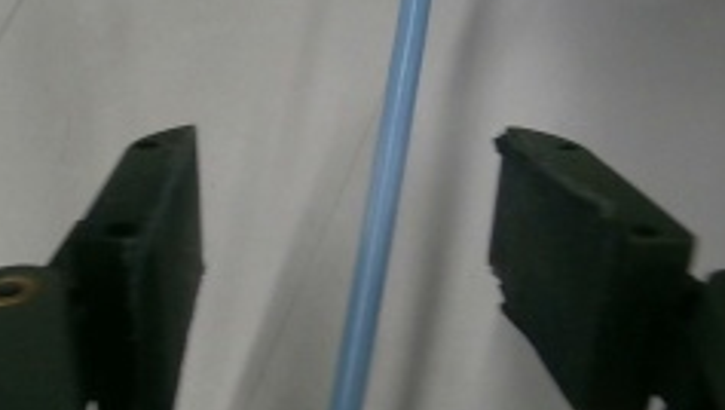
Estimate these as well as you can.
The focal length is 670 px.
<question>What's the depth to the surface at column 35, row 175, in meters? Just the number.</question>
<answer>0.148</answer>
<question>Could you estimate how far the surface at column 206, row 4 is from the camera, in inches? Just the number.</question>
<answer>6.4</answer>
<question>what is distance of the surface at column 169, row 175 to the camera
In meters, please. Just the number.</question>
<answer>0.093</answer>
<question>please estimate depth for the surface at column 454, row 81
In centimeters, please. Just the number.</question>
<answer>15.7</answer>
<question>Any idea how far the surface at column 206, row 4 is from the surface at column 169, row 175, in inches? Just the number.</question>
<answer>3.3</answer>
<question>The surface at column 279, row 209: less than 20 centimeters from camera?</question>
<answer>Yes</answer>
